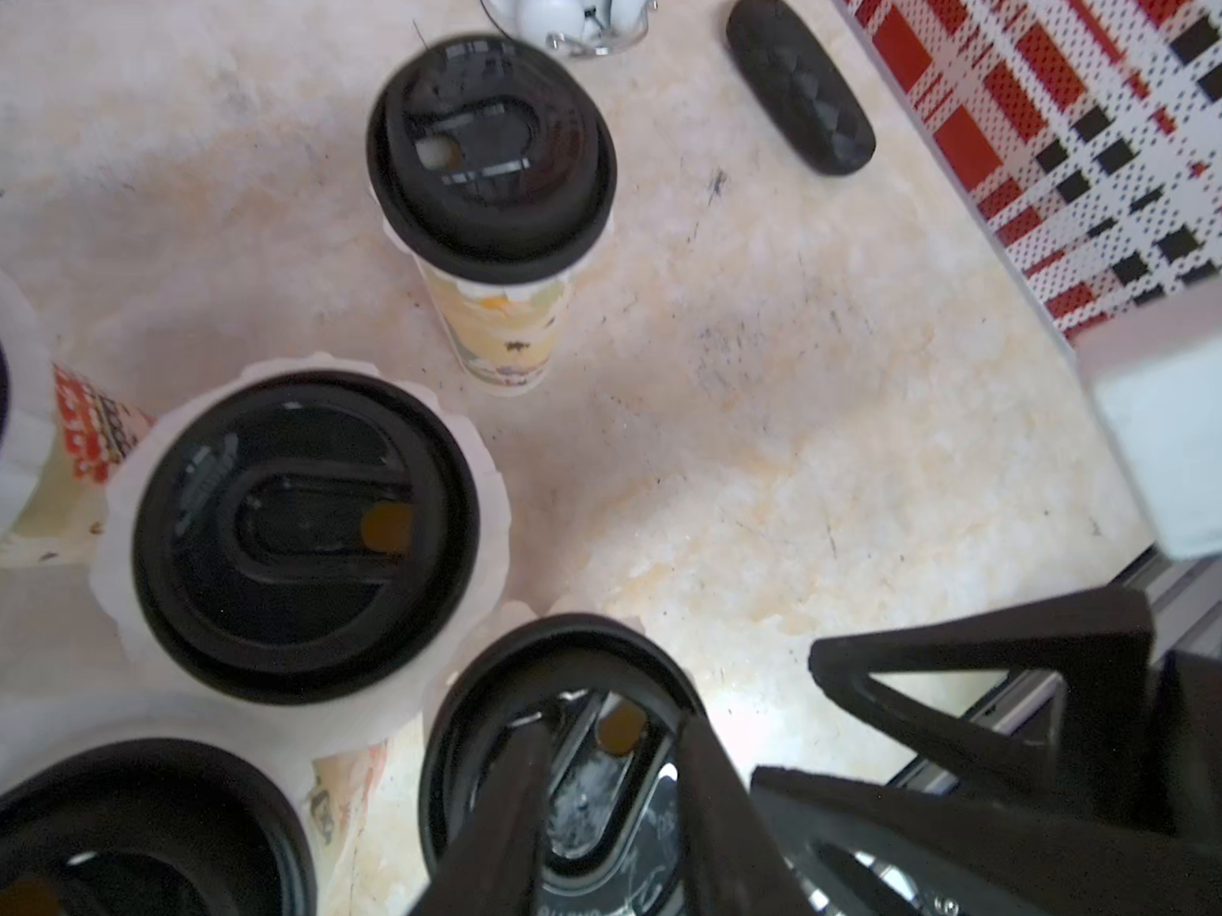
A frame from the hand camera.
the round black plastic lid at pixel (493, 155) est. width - 8.2 centimetres.
